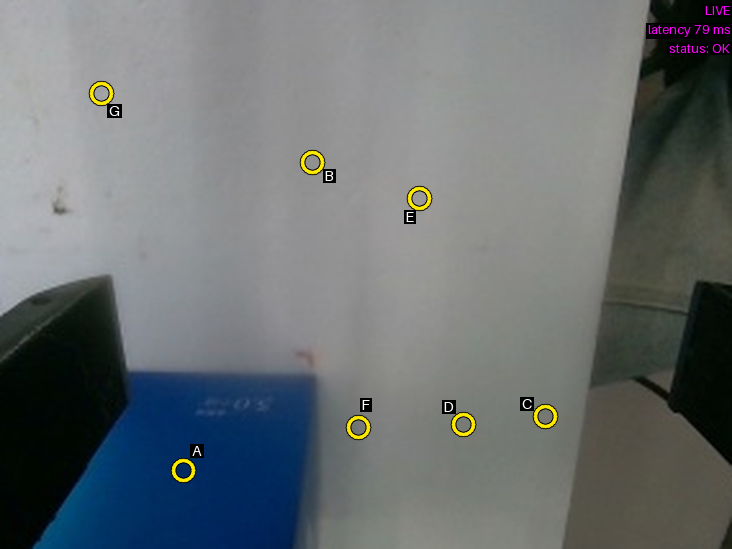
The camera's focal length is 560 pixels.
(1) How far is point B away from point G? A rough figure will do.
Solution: 10 centimetres or so.
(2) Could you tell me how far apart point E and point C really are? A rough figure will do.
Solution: Close to 14 centimetres.
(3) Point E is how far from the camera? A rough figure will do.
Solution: Close to 26 centimetres.
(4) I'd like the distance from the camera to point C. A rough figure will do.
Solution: Somewhere near 30 centimetres.
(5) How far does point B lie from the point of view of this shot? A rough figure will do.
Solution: 25 centimetres or so.
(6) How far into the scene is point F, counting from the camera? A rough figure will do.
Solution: Somewhere near 30 centimetres.
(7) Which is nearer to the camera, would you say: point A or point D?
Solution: Point A, by the look of it.
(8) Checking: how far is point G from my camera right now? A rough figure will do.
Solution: 24 centimetres.
